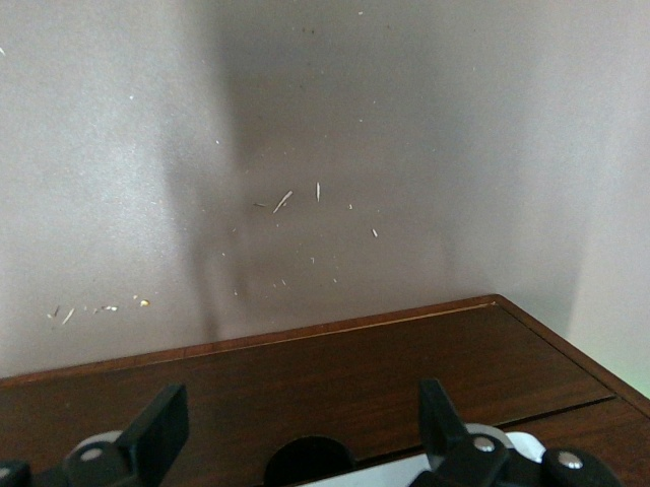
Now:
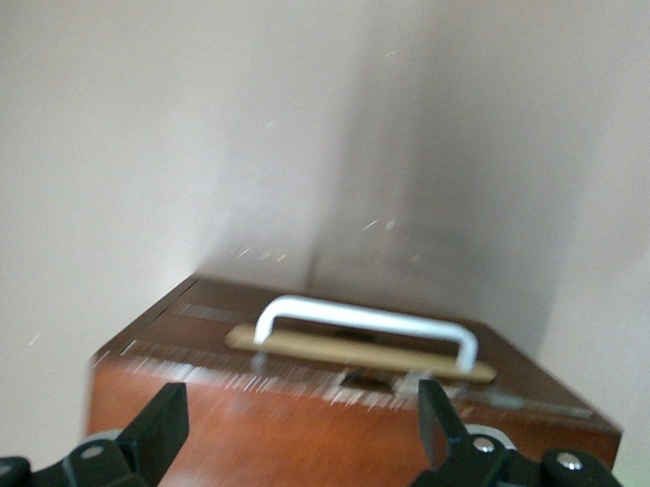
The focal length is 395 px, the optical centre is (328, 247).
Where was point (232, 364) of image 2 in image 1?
out of view
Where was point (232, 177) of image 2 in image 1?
out of view
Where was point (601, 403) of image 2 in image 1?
out of view
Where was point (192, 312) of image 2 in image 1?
out of view
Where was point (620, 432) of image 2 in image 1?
out of view
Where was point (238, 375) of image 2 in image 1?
out of view
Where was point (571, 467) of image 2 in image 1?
on the gripper
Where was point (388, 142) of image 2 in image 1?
[276, 28]
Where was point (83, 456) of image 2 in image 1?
on the gripper
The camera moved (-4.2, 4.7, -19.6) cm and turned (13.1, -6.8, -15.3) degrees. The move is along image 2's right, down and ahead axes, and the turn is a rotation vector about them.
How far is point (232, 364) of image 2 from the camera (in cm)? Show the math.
Same point in image 1: out of view, so can't triangulate
Depth ≈ 24.9 cm
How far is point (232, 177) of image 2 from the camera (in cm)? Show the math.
Same point in image 1: out of view, so can't triangulate
Depth ≈ 41.8 cm
